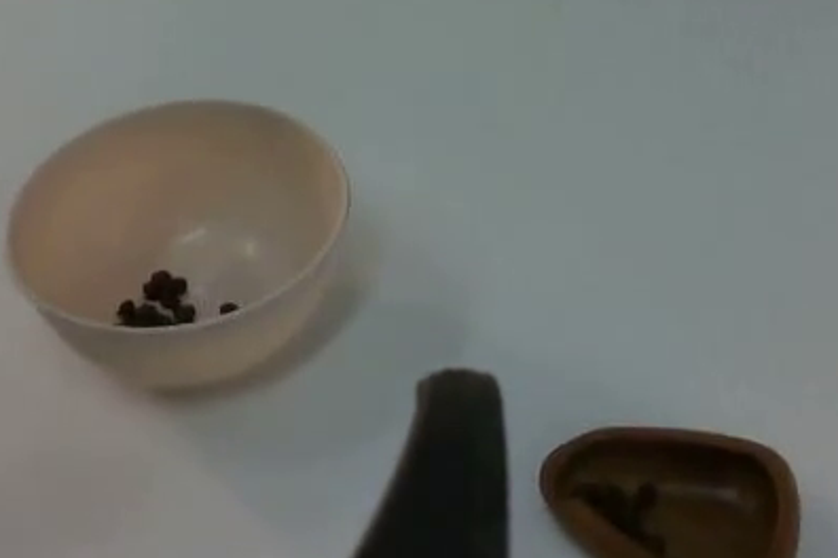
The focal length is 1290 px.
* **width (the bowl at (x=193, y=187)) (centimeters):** 14.1
